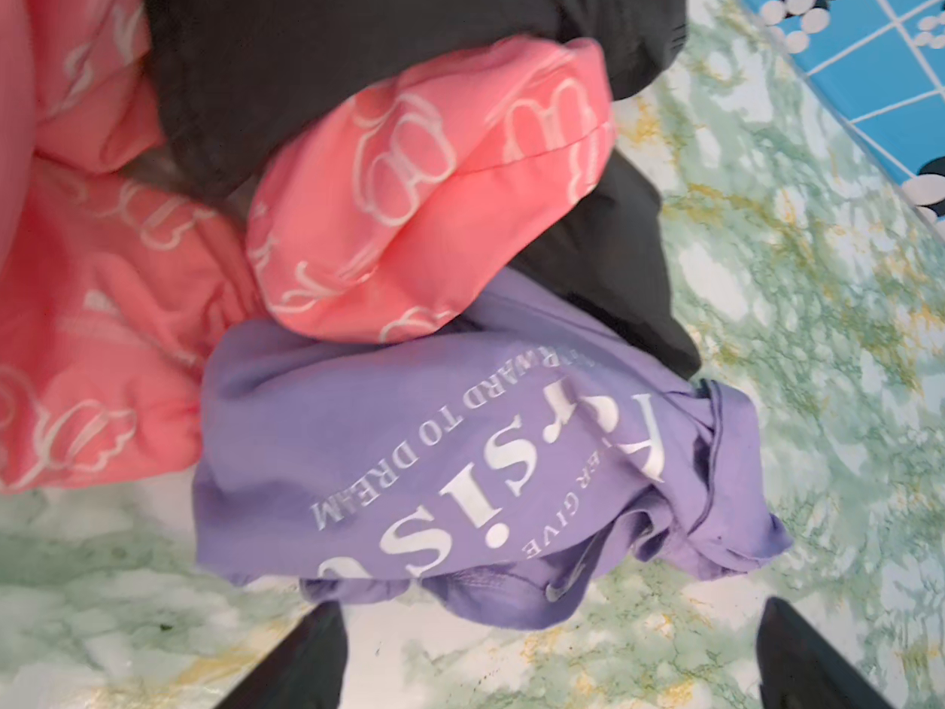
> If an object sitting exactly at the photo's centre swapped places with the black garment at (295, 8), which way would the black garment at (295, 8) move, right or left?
Right
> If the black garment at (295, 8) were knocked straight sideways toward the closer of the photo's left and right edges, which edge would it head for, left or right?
Left
